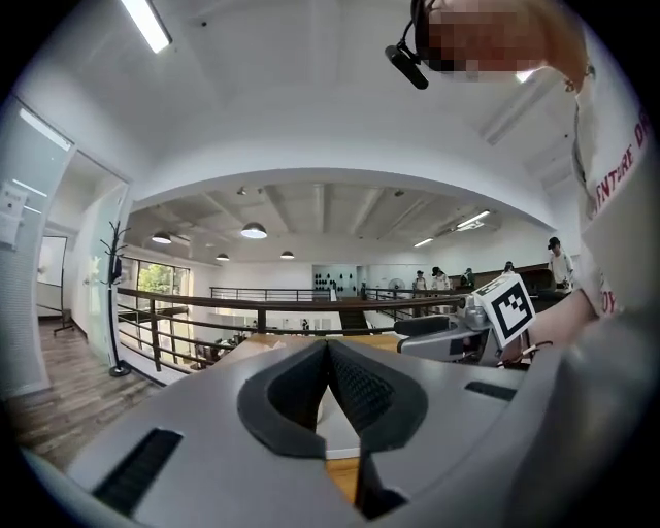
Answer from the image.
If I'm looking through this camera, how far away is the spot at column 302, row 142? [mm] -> About 1326 millimeters.
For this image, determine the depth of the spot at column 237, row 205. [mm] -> About 4370 millimeters.
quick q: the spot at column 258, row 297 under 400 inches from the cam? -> Yes.
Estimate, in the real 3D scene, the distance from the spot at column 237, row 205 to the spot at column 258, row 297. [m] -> About 4.226 meters.
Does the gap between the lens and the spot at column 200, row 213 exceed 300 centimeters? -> Yes.
